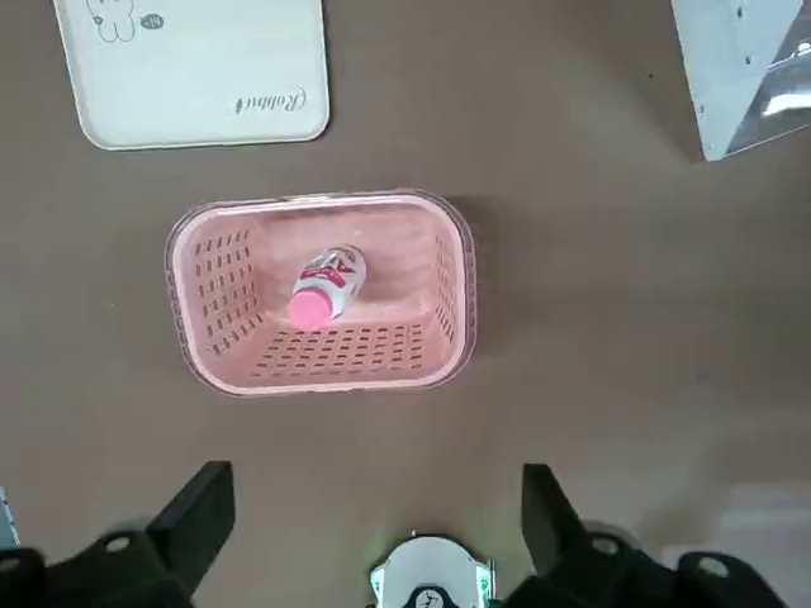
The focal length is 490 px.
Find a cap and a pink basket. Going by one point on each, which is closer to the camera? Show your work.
Cap: at (308, 309), depth: about 44.8 cm
Pink basket: at (235, 253), depth: about 58.4 cm
Compare the depths: 44.8 < 58.4
Answer: cap
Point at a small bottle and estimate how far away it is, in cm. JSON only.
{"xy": [333, 278], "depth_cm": 49.0}
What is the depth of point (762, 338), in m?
0.659
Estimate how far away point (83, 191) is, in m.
0.625
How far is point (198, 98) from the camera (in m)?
0.591
